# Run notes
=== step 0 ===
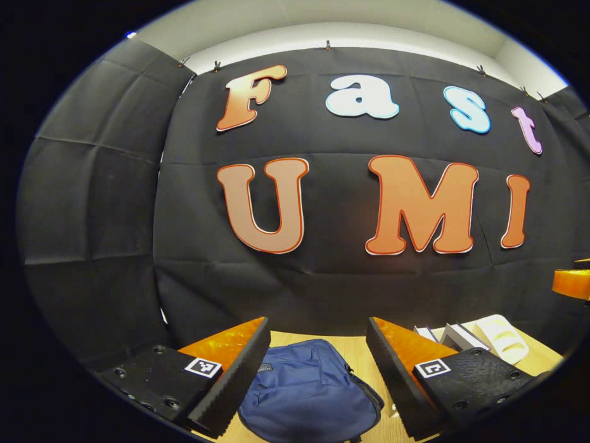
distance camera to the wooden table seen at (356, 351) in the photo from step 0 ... 55.0 cm
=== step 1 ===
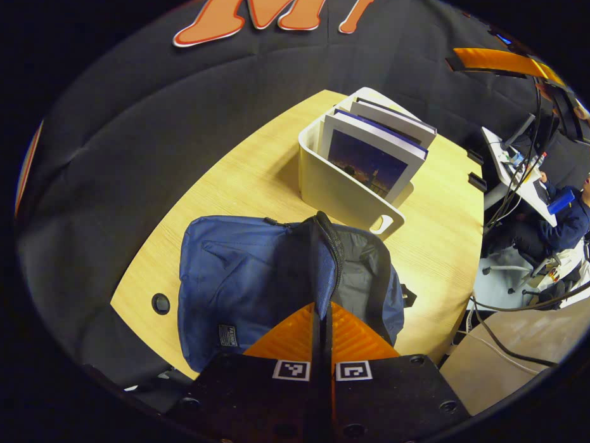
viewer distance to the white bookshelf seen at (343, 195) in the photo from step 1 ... 36.1 cm
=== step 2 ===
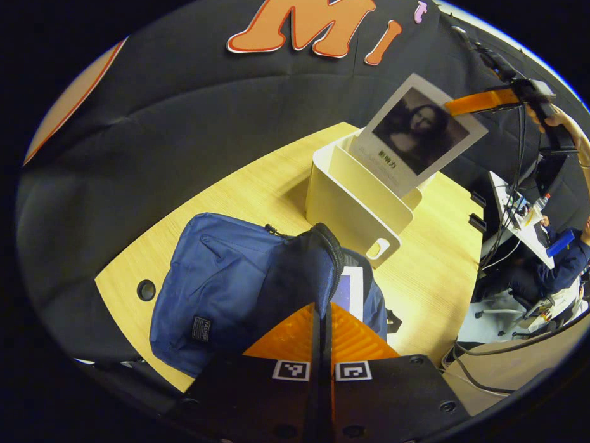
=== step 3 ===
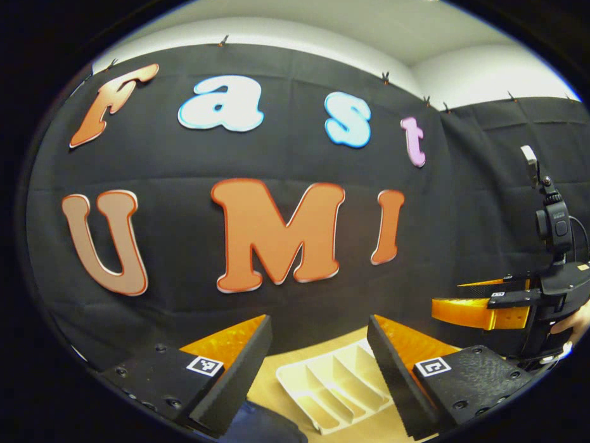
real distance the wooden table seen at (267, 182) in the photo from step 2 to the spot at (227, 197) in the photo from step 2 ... 12.3 cm
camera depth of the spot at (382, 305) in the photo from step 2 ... 32.6 cm
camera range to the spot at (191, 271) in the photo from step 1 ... 28.0 cm
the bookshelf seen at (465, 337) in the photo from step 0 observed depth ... 24.2 cm
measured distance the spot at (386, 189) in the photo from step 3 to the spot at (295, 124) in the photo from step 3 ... 40.9 cm
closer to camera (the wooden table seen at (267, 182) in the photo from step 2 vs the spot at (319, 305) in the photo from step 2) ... The spot at (319, 305) in the photo from step 2
